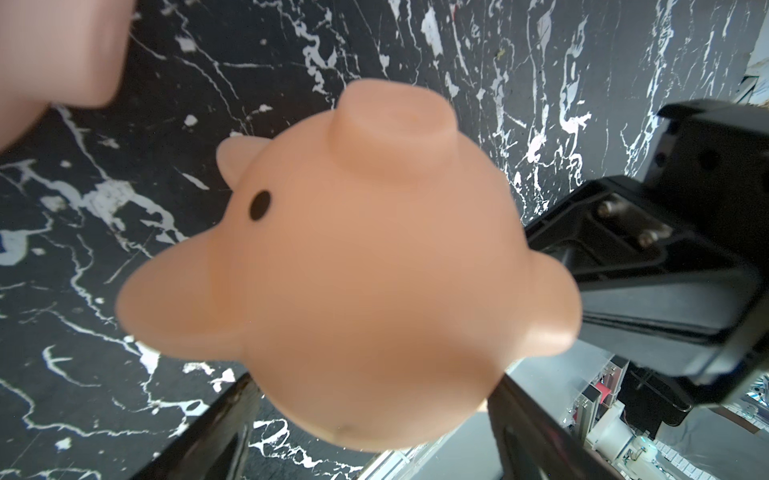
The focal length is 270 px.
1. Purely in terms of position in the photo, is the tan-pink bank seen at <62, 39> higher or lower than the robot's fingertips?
Higher.
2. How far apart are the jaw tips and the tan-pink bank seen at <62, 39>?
4.3 inches.
